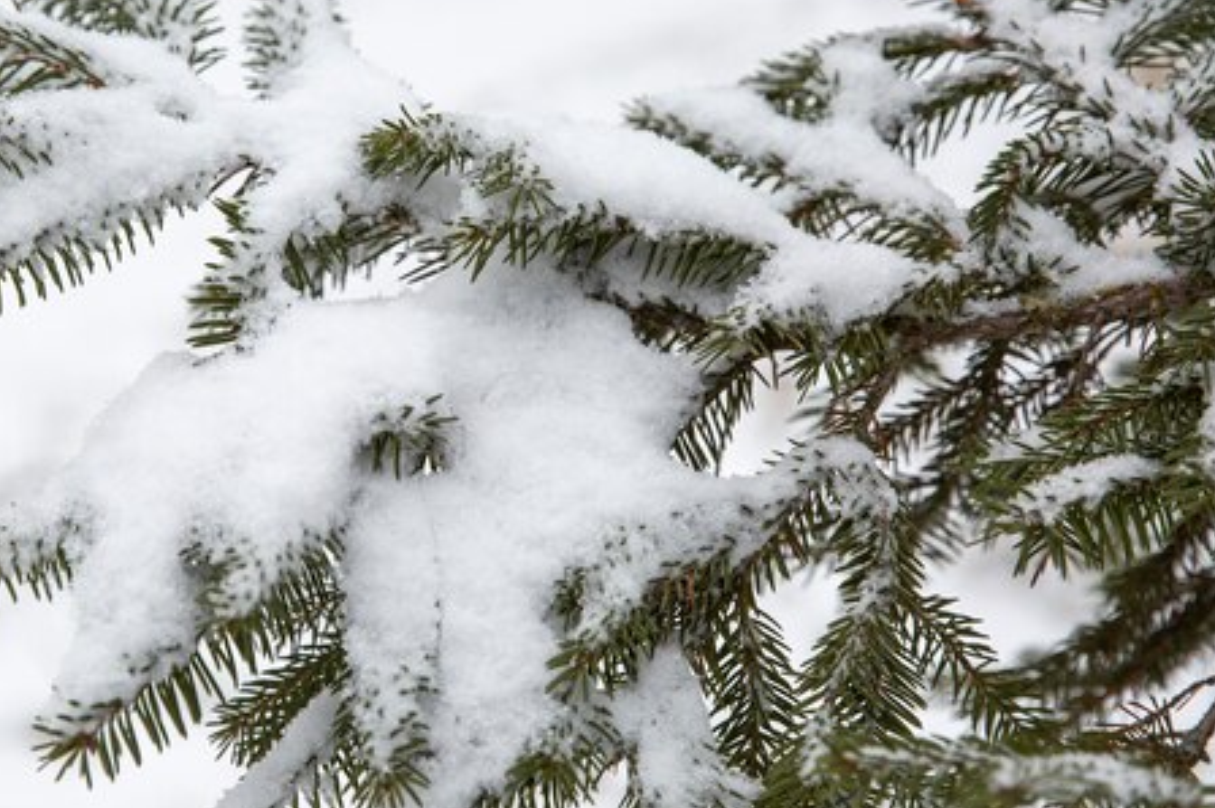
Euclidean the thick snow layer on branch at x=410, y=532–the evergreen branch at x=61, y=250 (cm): 14.1
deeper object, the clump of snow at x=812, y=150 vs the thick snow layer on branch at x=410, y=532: clump of snow
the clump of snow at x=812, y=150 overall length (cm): 12.0
